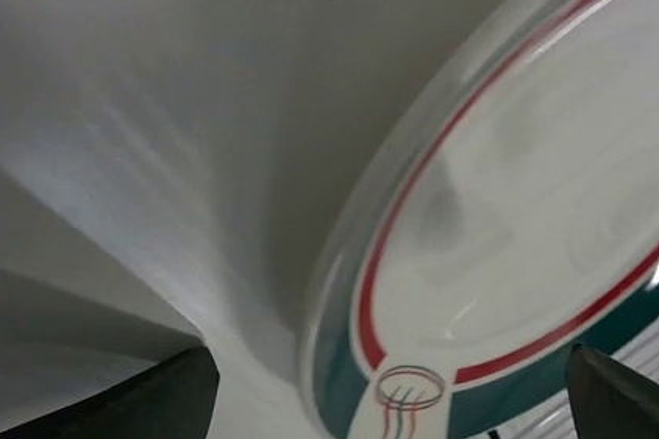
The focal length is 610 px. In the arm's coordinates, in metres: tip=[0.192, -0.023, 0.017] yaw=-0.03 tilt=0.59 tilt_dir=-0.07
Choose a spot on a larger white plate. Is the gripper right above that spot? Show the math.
Larger white plate: pixel (544, 203)
Going straight down, the gripper lands at: (355, 315)
Error right in the image ≈ 0.066 m
Error up in the image ≈ 0.001 m
Image right, in the arm's axes = (cos(yaw), sin(yaw)) = (cos(-0.03), sin(-0.03)) = (1.000, -0.030)
Image up, in the arm's axes = (-sin(yaw), cos(yaw)) = (0.030, 1.000)
Move = error right × image right + error up × image up = 0.066 × (1.000, -0.030) + 0.001 × (0.030, 1.000) = (0.066, -0.001) m
Goal = tip + move = (0.192, -0.023) + (0.066, -0.001) = (0.258, -0.024) m
Length of the move = √(0.066² + (-0.001)²) = 0.066 m
Lined up (within 0.02 m)? 0.066 ≥ 0.02, so no
